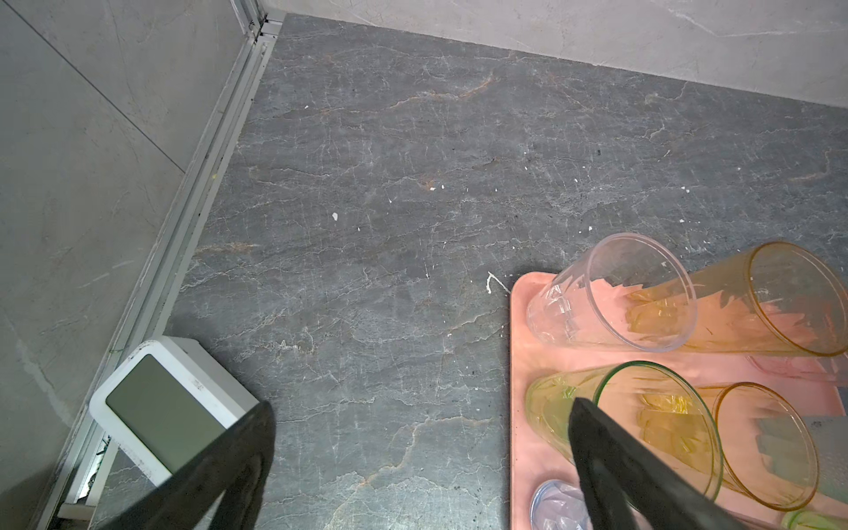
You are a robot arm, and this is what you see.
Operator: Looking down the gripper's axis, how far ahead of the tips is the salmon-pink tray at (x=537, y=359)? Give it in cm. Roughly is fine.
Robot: 18 centimeters
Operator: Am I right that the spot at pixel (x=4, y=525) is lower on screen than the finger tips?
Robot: Yes
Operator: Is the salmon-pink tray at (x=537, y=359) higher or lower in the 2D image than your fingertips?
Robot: Higher
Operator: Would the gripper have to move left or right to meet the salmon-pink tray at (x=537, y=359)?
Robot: Right
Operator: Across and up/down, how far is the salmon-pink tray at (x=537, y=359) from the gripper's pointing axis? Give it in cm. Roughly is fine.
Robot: 13 centimeters to the right, then 16 centimeters down
